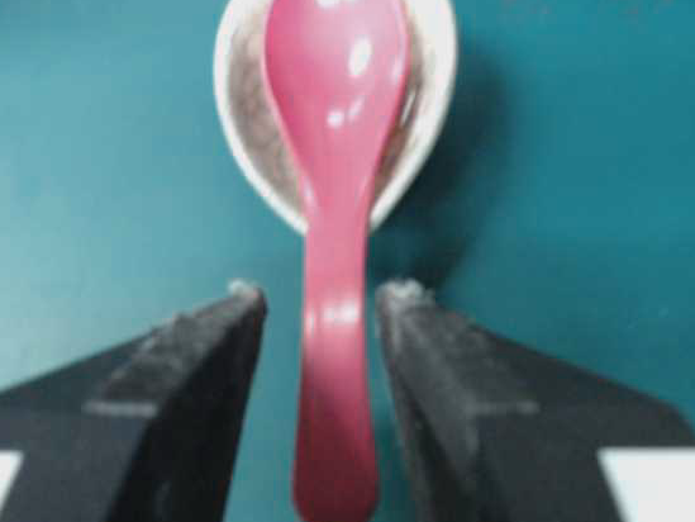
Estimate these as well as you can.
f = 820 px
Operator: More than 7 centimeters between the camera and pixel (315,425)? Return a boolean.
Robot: True
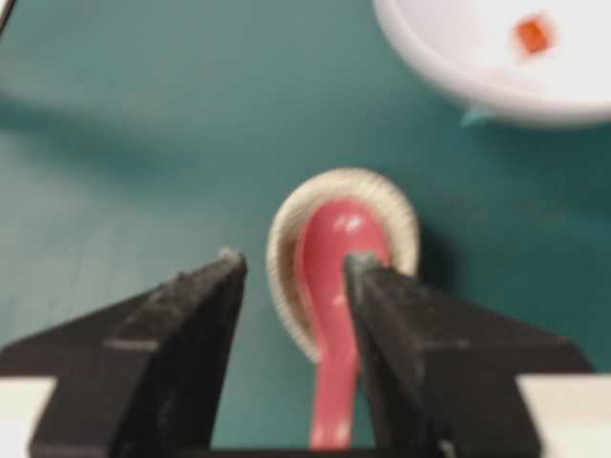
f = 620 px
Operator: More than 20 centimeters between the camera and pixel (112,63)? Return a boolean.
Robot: True
